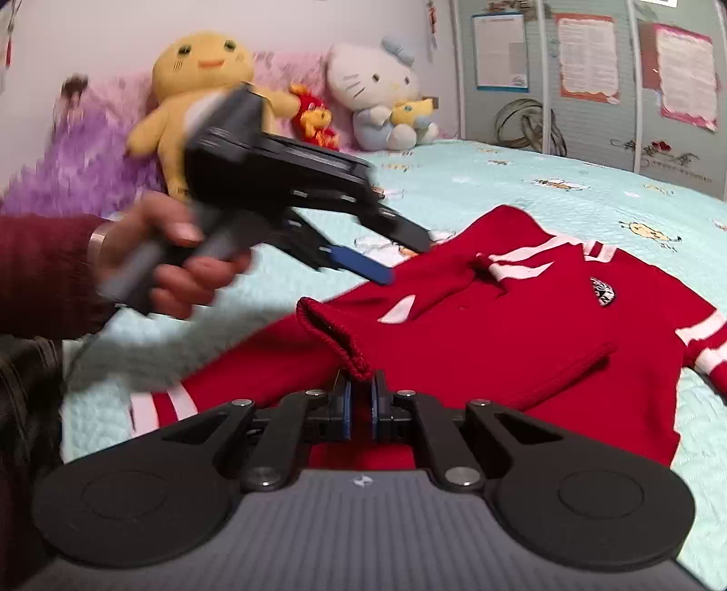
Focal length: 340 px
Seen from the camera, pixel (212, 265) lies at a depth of 19.6 centimetres.
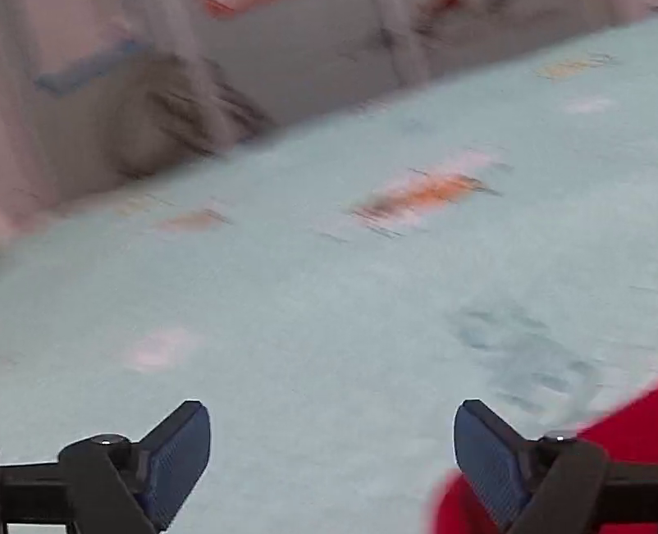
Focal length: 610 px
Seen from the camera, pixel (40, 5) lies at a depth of 194.4 centimetres.
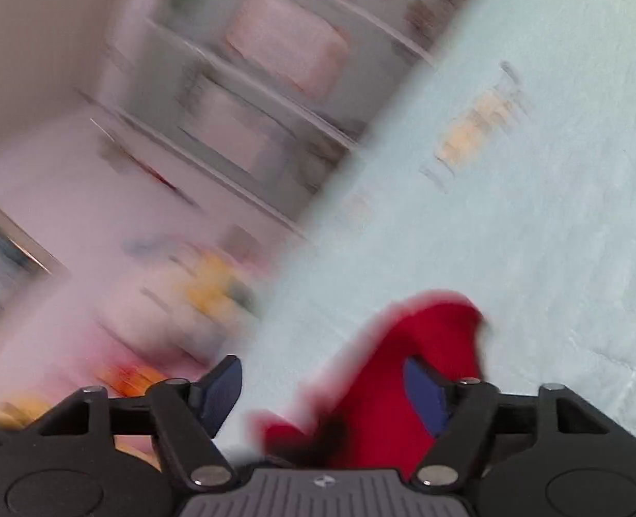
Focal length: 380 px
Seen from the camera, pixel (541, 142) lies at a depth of 15.4 centimetres.
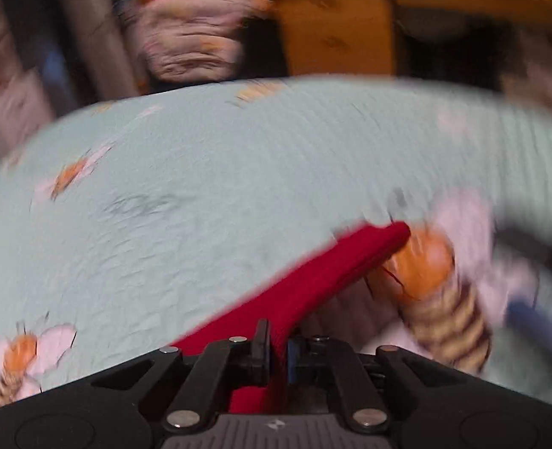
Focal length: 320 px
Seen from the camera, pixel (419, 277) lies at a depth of 19.2 centimetres.
